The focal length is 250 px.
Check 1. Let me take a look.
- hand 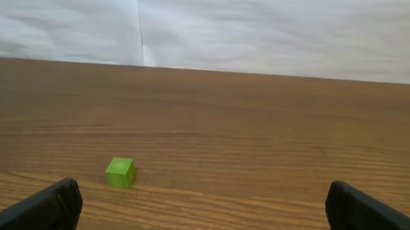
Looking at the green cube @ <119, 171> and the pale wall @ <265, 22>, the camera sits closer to the green cube.
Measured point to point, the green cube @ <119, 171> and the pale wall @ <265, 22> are 455 millimeters apart.
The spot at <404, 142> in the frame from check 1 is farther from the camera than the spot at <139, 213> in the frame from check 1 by 129 millimeters.
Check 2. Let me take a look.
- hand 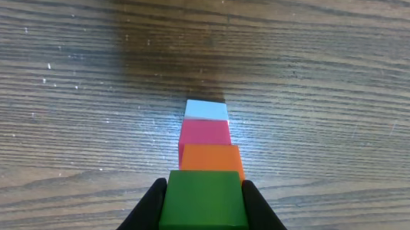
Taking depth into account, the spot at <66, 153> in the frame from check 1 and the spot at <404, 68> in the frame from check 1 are 731 millimeters apart.
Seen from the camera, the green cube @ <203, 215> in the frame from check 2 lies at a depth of 77 millimeters.
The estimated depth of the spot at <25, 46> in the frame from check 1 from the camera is 669 millimeters.
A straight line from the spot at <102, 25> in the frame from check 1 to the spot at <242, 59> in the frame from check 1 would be 356 millimeters long.
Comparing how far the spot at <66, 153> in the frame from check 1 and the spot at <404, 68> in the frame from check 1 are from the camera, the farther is the spot at <404, 68> in the frame from check 1.
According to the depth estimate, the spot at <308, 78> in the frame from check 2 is 161 millimeters from the camera.
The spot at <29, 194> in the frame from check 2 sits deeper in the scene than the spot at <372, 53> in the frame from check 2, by 42 millimeters.
